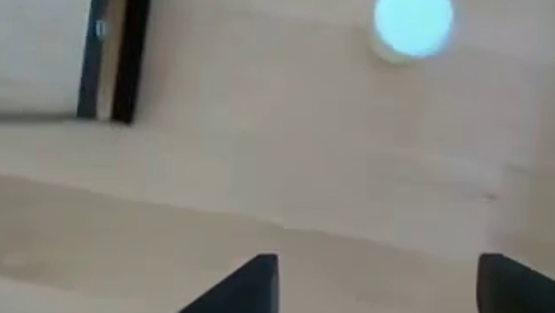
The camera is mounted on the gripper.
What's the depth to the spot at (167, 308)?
0.272 m.
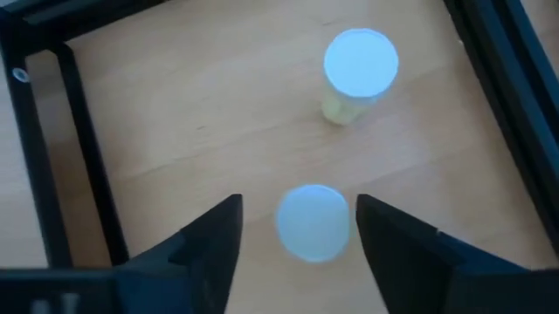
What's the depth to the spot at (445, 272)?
0.063 m.
